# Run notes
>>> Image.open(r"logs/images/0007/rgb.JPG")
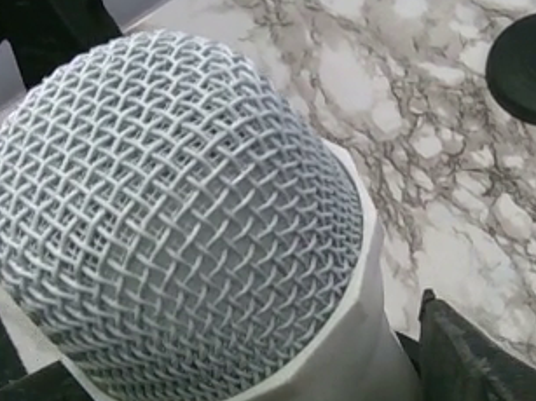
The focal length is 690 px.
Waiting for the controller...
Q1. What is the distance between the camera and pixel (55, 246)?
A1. 8.4 cm

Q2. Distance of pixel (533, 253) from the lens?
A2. 48.6 cm

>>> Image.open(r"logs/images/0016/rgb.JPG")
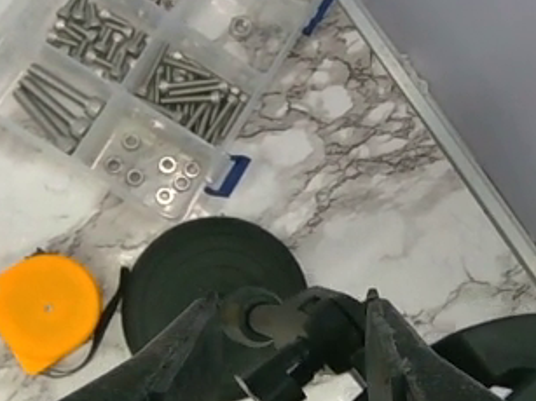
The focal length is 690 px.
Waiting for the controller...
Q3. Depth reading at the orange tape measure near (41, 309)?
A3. 37.8 cm

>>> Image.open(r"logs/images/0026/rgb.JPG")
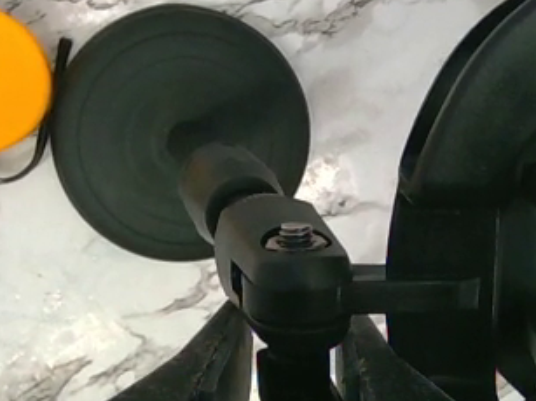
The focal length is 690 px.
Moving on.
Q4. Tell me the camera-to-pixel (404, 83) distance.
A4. 32.3 cm

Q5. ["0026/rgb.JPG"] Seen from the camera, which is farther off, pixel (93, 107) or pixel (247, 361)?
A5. pixel (93, 107)

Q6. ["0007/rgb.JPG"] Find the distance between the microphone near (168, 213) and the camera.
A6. 8.4 cm

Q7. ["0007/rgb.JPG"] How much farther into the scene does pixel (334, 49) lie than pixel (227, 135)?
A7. 52.8 cm

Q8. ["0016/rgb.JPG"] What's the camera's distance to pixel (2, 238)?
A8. 39.9 cm

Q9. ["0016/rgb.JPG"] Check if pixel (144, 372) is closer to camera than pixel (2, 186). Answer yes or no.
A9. yes

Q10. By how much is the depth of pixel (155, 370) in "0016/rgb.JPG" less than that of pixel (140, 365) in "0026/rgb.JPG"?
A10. 22.2 cm

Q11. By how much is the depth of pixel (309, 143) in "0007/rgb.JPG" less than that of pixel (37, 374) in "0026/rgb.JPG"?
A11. 21.9 cm

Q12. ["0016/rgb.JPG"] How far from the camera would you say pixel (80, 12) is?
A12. 42.3 cm

